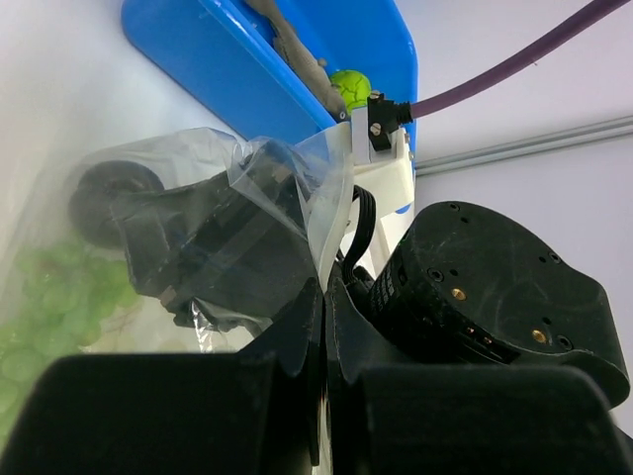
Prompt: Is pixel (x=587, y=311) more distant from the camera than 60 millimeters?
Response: Yes.

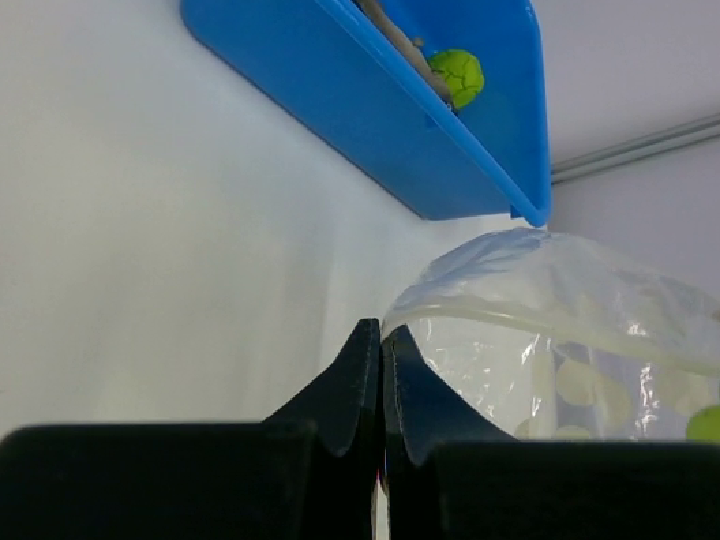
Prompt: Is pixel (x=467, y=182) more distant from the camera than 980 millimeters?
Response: No.

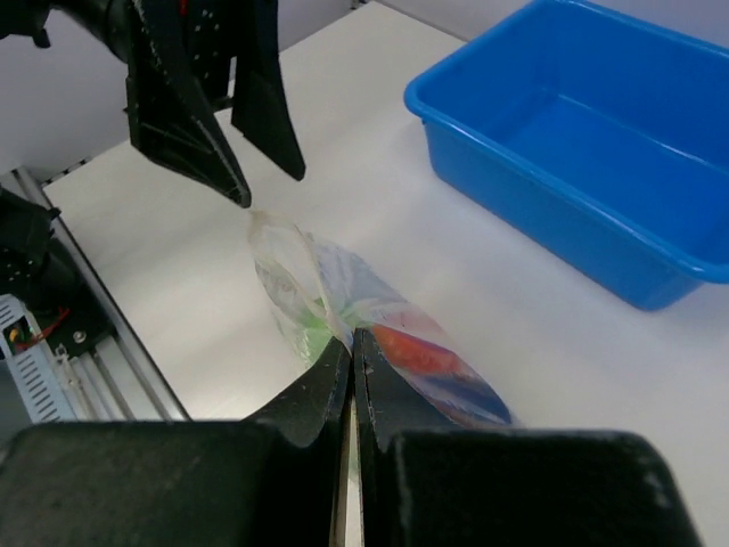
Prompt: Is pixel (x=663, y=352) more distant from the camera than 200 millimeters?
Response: Yes.

